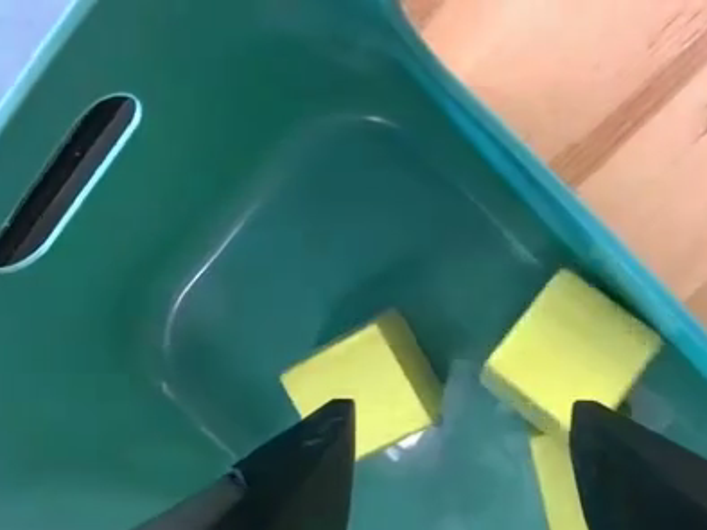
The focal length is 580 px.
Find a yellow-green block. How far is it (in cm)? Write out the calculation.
Position in the image: (370, 369)
Opposite edges: (337, 340), (392, 443)
Size in pixels = √((392 − 337)² + (443 − 340)²) = 117 px
Physical size ≈ 2.9 cm
Depth = focal length × physical size ÷ size in pixels = 580 × 2.9 ÷ 117 = 14.4 cm
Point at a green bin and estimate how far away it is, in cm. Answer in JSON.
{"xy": [282, 189], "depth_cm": 16.7}
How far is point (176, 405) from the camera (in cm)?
18.6
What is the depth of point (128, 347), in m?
0.18
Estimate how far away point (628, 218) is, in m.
0.16
